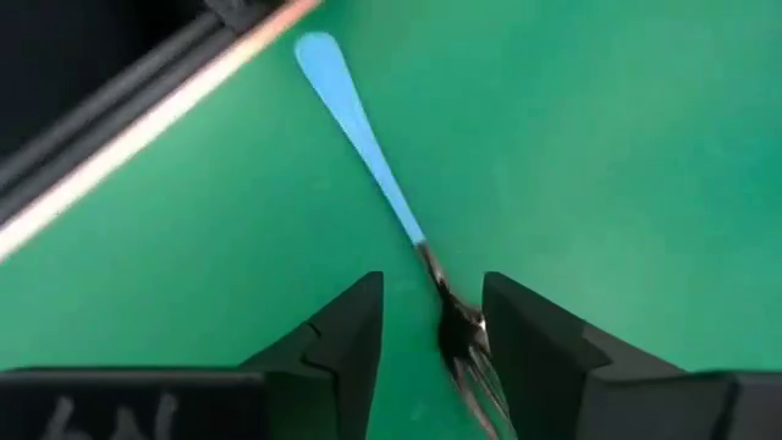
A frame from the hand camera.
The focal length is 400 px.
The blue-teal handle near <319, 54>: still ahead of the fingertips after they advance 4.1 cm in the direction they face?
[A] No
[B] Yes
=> B
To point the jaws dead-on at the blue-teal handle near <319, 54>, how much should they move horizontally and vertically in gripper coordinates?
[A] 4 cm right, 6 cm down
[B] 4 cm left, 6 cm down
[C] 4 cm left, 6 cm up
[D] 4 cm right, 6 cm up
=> C
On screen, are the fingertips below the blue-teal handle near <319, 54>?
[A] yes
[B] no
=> A
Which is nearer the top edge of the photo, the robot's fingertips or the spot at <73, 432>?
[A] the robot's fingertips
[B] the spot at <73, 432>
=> A
